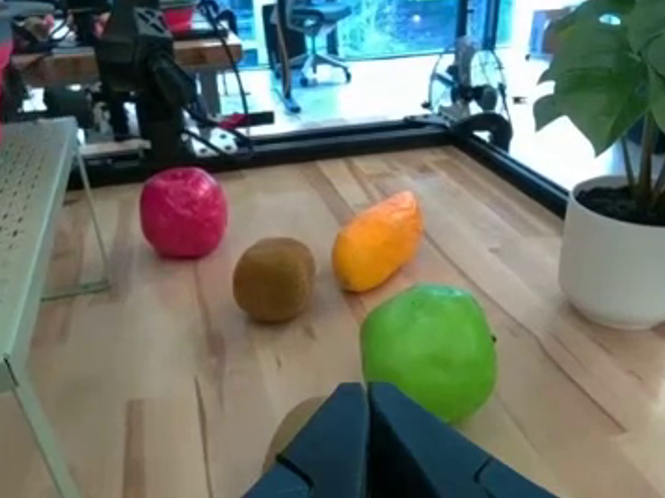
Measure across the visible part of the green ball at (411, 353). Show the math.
True size ≈ 7.0 cm
Edge pixels: (362, 353), (494, 353)
Apparent size = 494 − 362 = 132 px
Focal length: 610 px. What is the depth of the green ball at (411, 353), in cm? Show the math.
Distance from the camera = focal length × true size ÷ apparent size = 610 × 7.0 ÷ 132 = 32.3 cm
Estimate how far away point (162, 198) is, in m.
0.512
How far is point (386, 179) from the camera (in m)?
0.690
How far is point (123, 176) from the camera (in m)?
0.720
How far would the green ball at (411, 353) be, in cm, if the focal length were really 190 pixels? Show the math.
Distance from the camera = focal length × true size ÷ apparent size = 190 × 7.0 ÷ 132 = 10.1 cm
